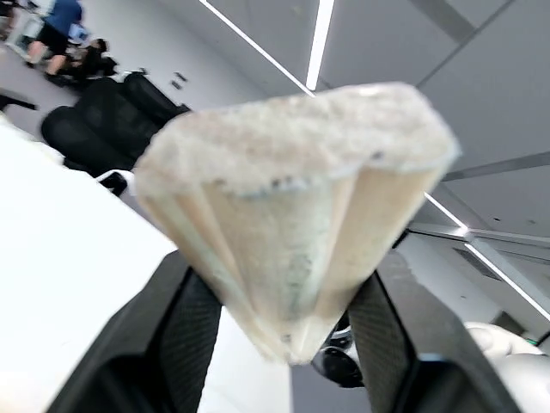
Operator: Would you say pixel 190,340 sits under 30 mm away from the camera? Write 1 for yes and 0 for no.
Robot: 0
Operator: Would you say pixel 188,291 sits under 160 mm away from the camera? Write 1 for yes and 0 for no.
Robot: 1
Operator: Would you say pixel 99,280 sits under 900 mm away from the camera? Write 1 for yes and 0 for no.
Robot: 1
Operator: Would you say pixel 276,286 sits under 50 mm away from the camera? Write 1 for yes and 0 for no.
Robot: 0
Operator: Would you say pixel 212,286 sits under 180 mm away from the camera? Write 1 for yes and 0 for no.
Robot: 1
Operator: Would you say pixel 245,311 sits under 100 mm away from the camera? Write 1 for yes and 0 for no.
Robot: 1
